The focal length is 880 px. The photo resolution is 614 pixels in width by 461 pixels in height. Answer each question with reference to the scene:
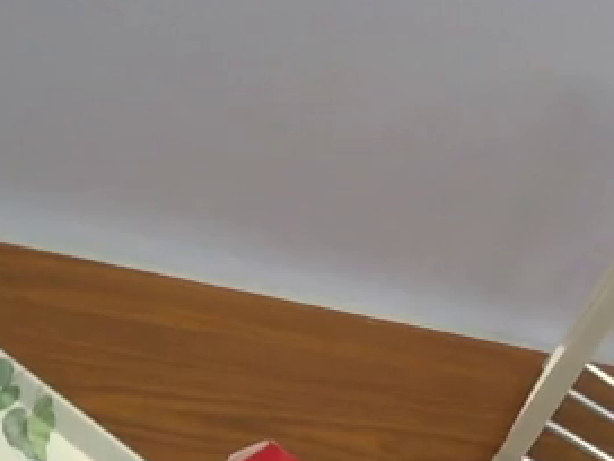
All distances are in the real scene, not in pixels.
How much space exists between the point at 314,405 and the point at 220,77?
0.255m

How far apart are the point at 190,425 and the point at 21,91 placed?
281mm

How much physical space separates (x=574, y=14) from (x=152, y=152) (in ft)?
1.114

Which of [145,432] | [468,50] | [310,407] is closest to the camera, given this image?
[145,432]

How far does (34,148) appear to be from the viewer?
0.701 meters

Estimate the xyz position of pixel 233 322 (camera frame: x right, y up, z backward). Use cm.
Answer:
(-5.8, -7.4, -70.3)

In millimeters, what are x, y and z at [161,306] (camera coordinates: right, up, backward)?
(-113, -60, -690)

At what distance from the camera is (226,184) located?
729 mm

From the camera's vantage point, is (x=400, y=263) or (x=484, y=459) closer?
(x=484, y=459)

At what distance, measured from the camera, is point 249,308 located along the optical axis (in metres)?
0.724

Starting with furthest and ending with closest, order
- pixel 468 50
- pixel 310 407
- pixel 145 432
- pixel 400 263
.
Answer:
pixel 400 263, pixel 468 50, pixel 310 407, pixel 145 432

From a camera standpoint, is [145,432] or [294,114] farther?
[294,114]

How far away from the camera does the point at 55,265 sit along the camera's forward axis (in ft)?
2.274

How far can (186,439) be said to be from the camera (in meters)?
0.581

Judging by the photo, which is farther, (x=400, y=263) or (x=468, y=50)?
(x=400, y=263)

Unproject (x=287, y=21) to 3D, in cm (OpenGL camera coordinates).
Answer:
(-1.3, 14.9, -66.4)

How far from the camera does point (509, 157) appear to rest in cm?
73.7

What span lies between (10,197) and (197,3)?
21.9 cm

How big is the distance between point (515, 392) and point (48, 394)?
0.394 meters

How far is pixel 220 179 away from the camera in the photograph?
2.381 ft

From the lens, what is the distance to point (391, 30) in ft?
2.211

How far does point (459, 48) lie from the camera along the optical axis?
0.685 m
